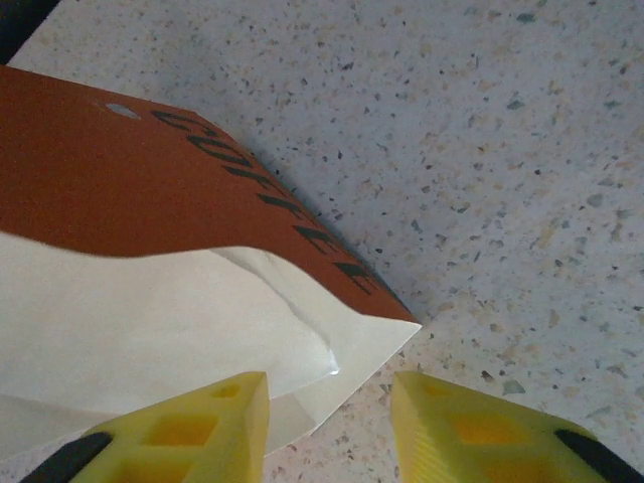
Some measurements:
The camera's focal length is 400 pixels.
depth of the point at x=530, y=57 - 114 millimeters.
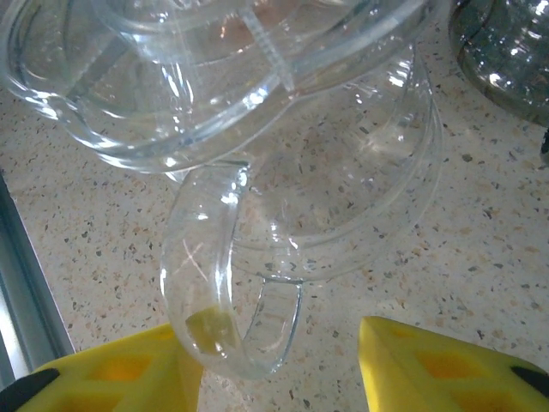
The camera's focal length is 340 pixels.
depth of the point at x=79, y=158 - 207 millimeters.
